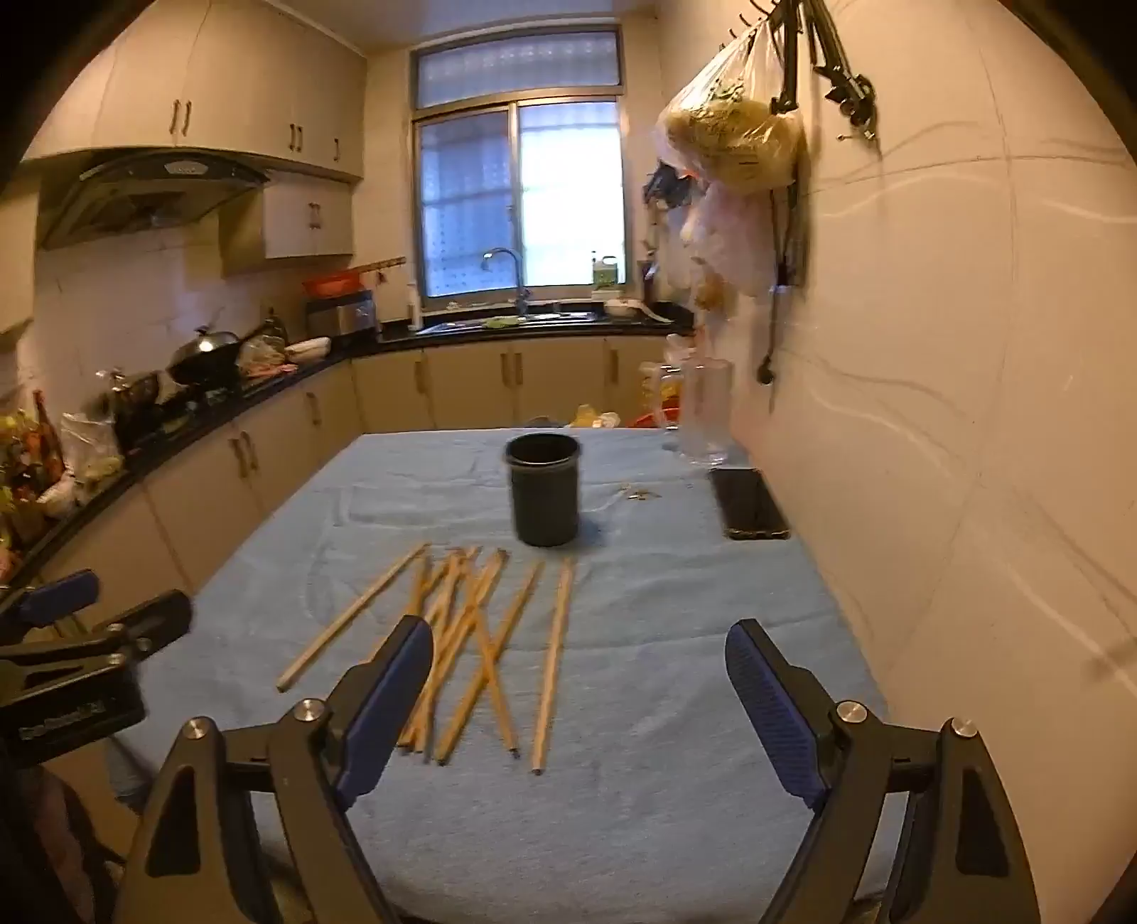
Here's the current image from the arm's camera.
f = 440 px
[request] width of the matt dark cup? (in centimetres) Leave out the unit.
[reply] 6.3
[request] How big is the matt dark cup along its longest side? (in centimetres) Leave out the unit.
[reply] 11.2
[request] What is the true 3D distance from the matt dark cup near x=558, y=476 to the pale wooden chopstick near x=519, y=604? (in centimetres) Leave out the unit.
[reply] 11.9
